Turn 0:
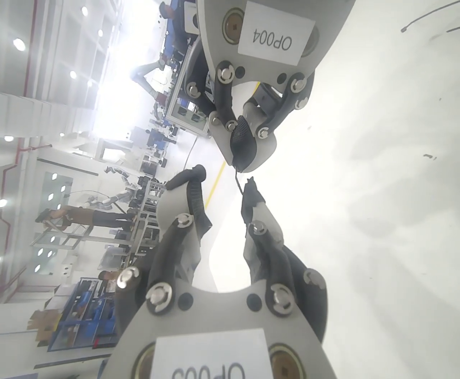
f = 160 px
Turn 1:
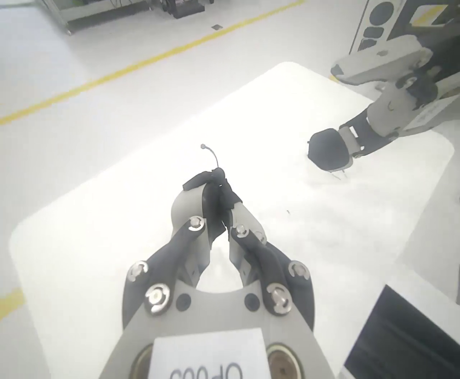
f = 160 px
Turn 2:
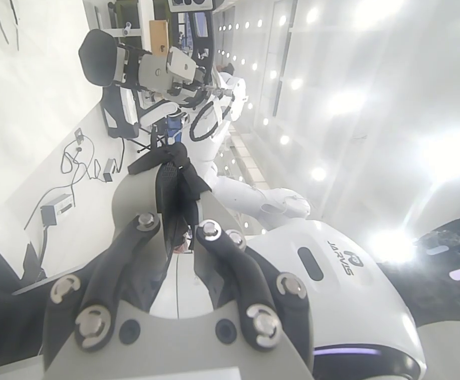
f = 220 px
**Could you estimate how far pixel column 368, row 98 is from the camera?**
About 4.597 metres.

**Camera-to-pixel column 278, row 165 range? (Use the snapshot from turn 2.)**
About 6.365 metres.

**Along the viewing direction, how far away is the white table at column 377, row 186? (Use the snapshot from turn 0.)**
About 0.237 metres.

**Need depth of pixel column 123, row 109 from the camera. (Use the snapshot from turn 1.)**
About 1.447 metres.

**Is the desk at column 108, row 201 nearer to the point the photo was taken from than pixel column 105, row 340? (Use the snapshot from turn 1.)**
No.

